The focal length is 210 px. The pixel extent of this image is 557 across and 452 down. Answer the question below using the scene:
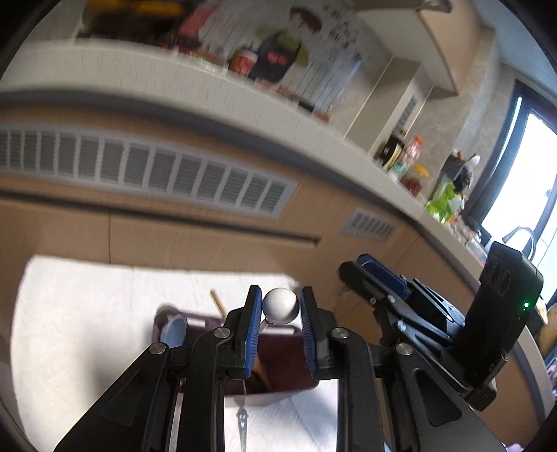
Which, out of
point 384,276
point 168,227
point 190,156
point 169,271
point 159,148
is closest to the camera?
point 384,276

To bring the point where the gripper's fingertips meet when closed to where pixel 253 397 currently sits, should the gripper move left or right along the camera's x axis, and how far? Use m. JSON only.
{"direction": "left", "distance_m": 0.025}

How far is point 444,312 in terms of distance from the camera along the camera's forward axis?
132 millimetres

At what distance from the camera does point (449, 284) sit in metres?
0.546

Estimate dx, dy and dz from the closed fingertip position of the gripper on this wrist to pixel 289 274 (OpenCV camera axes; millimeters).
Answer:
(28, 64, 411)

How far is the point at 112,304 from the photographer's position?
0.240m

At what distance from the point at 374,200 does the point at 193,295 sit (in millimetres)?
462

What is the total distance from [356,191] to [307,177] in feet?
0.476

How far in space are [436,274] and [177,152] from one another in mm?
804

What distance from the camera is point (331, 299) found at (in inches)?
31.75

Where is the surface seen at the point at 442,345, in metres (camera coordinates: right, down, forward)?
(0.109, 0.073, 0.097)

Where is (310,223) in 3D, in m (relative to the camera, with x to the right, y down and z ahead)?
(0.067, -0.025, 0.449)

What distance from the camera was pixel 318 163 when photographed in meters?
0.352

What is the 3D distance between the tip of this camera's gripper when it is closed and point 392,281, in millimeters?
84

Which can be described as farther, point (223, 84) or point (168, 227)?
point (168, 227)

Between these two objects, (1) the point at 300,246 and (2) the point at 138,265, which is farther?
(1) the point at 300,246

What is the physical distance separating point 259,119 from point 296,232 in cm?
26.0

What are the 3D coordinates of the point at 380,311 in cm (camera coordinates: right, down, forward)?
(6.2, 4.6, 11.5)

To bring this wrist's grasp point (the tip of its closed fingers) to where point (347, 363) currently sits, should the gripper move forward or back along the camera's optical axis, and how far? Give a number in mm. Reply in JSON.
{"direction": "back", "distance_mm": 73}

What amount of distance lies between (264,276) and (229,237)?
15.1cm

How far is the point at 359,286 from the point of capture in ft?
0.417

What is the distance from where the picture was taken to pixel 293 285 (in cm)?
55.4

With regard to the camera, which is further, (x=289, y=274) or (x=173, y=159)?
(x=289, y=274)

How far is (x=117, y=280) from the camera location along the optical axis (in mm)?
275

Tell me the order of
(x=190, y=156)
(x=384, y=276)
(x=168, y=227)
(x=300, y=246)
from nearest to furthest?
(x=384, y=276) < (x=190, y=156) < (x=168, y=227) < (x=300, y=246)

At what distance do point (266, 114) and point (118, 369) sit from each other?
380mm

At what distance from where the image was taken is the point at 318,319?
8.6 cm
